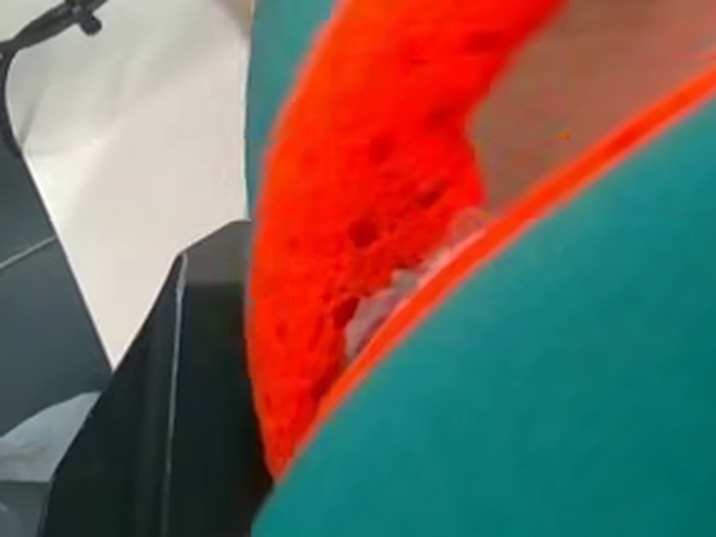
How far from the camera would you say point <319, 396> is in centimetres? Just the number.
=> 6.4
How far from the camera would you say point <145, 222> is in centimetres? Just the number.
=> 37.2
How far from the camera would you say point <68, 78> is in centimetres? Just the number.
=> 44.8
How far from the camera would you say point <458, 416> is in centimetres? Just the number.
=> 5.4
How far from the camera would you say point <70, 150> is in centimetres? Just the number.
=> 41.5
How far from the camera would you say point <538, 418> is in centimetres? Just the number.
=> 5.3
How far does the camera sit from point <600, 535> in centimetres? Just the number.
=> 5.1
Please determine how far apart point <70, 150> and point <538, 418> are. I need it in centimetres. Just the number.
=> 39.1
